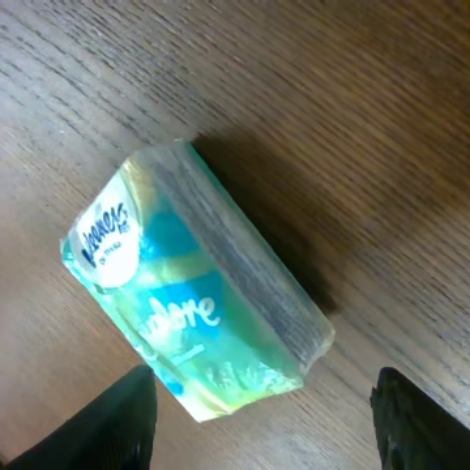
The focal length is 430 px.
the green packet at column 167, row 255 from fingertips, gripper axes = 2.4 centimetres to the left, 2.1 centimetres up and 2.4 centimetres forward
